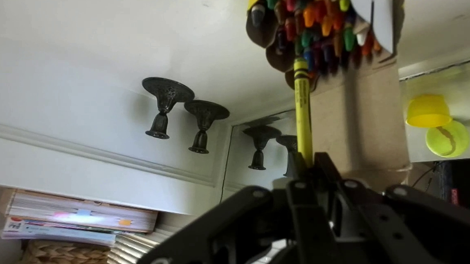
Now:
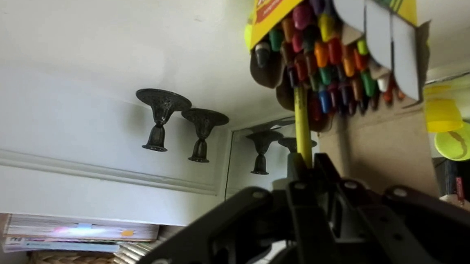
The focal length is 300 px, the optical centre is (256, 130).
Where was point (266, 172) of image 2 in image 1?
[263, 167]
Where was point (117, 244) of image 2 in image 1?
[113, 234]
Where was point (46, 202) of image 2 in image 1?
[50, 179]
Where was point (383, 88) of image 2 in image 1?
[361, 42]
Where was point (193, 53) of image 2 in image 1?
[199, 40]
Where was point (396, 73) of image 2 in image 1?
[374, 26]
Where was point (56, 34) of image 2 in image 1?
[72, 17]
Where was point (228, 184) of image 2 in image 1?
[226, 177]
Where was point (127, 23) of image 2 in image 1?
[140, 7]
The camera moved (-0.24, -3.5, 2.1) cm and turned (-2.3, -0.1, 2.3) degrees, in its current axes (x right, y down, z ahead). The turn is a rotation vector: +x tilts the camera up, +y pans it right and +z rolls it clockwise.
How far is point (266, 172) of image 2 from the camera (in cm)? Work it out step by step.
In image 1: (263, 167)
Lens distortion: small
With the camera's turn undone = (263, 167) rotated by (2.3, 0.1, -2.3) degrees = (265, 155)
Disparity in y = 155 - 172 = -17 px
Pixels from centre = 155 - 130 = 25 px
Depth = (focal length * move down - pixels from centre * move ahead) / disparity = (300 * (-3.5) - 25 * 2.1) / (-17) = (-1050 - 52.5) / (-17) = -1102.5 / (-17) = 64.9 cm
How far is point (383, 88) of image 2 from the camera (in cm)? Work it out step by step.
In image 1: (361, 42)
Lens distortion: small
With the camera's turn undone = (361, 42) rotated by (2.3, 0.1, -2.3) degrees = (359, 24)
Disparity in y = 24 - 88 = -64 px
Pixels from centre = 24 - 130 = -106 px
Depth = (focal length * move down - pixels from centre * move ahead) / disparity = (300 * (-3.5) - (-106) * 2.1) / (-64) = (-1050 - (-222.6)) / (-64) = -827.4 / (-64) = 12.9 cm
